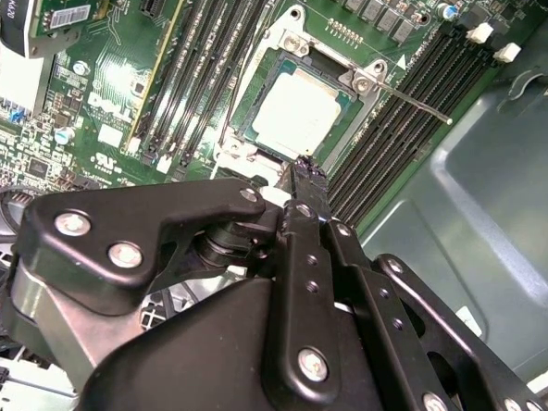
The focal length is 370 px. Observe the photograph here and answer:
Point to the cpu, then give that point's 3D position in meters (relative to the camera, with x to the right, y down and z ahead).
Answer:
[298, 111], at (0.014, -0.055, 0.214)

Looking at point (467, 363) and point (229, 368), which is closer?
point (229, 368)

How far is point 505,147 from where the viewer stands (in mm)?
192

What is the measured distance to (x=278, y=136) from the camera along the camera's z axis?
0.223 metres

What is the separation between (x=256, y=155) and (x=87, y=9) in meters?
0.115

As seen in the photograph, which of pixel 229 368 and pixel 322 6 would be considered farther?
pixel 322 6

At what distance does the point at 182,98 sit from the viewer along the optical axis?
214 mm

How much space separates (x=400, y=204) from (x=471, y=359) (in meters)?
0.166

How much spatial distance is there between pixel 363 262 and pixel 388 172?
0.143 metres

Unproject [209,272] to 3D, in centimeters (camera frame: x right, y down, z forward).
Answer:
(-1.9, 2.0, 11.0)

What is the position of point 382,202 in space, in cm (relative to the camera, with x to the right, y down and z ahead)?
(7.6, -0.2, 25.7)

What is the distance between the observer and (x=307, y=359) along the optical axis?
0.209ft

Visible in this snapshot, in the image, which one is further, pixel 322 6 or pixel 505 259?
pixel 322 6

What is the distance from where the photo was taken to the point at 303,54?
0.659 feet

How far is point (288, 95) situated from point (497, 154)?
0.119m

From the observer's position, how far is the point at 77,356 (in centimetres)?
6.3

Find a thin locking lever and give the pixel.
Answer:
(415, 102)

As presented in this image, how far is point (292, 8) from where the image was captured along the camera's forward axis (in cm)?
19.1

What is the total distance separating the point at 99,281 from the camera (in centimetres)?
6.4
